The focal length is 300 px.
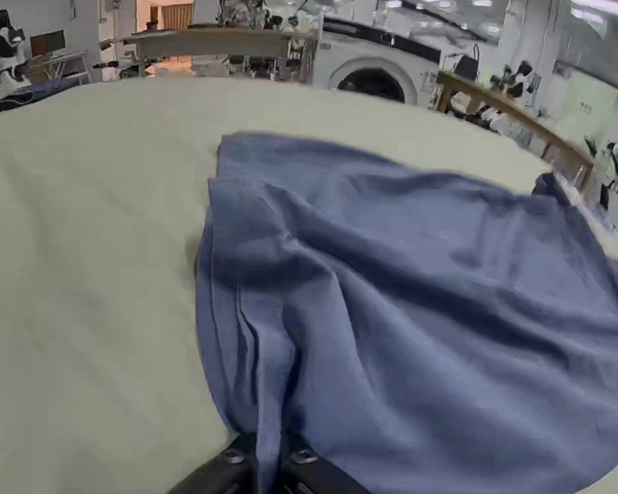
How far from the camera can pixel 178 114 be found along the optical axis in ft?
1.172

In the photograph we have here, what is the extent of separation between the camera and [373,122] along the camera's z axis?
503mm

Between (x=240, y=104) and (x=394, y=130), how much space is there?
0.261 meters

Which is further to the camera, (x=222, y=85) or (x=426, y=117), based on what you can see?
(x=426, y=117)

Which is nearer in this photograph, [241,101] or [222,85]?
[241,101]

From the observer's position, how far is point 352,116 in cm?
51.0

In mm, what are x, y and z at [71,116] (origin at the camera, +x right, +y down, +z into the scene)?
(-354, -230, 341)

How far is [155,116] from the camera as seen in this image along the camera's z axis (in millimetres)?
345

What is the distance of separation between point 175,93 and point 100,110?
0.159 m

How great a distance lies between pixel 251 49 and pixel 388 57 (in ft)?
2.087

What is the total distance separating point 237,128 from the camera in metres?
0.329

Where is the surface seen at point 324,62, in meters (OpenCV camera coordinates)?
(0.098, -0.852, 1.219)

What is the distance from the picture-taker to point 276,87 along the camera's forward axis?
0.672 metres

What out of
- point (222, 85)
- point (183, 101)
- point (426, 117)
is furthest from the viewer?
point (426, 117)

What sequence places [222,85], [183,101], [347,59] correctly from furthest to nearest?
[347,59] > [222,85] > [183,101]

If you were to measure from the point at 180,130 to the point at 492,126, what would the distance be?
15.547 feet

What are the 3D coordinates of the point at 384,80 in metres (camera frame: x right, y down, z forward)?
(0.385, -0.824, 1.310)

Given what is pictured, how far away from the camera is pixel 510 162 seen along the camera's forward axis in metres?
0.630

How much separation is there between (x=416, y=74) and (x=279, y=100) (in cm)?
111.1

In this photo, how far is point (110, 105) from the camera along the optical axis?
1.300ft

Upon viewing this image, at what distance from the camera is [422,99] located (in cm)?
135.5

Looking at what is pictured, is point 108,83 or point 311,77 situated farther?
point 311,77

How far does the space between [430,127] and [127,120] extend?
60.8cm
